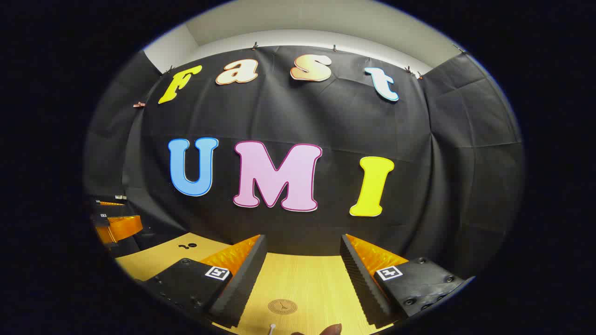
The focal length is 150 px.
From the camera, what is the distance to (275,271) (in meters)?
0.490

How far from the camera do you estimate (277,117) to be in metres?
0.565

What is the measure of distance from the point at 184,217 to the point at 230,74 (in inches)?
36.41

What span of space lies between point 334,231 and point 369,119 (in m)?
0.594

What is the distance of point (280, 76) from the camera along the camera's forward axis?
0.557 meters

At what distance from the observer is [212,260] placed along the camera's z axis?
0.260 ft

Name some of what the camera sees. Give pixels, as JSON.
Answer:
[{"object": "round coaster", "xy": [282, 306]}, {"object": "toothbrush", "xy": [272, 328]}]

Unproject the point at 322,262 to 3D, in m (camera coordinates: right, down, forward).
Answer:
(0.113, 0.484, 0.577)

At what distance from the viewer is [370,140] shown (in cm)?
57.5

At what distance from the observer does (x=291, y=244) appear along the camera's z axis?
2.096ft

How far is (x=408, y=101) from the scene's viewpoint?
1.843 ft

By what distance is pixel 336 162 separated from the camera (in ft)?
1.919

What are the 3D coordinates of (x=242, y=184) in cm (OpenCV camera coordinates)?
(-23.9, 6.3, 60.2)

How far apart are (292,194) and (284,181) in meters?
0.066

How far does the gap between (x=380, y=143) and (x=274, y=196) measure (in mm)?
528
